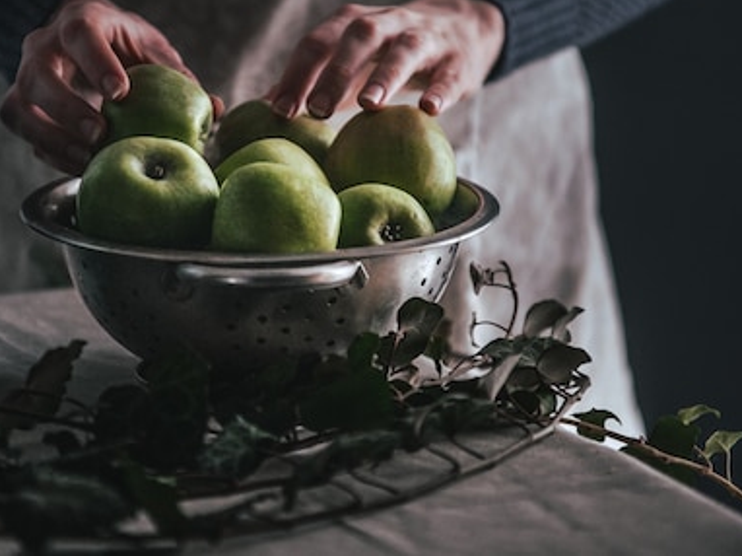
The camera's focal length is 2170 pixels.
[request] For a two-finger grasp, how wide is the green apple at (148, 195)? In centimetres, please. Use a full sentence.
[reply] The green apple at (148, 195) is roughly 7.7 centimetres across.
[request] Tell me the distance from the viewpoint to the green apple at (148, 195). In centimetres, please. Use a full sentence.
[reply] The distance between the lens and the green apple at (148, 195) is 119.2 centimetres.
[request] For this image, determine the depth of the metal colander at (247, 288). In centimetres, please. Use a full sentence.
[reply] From the lens, the metal colander at (247, 288) is about 114.9 centimetres away.
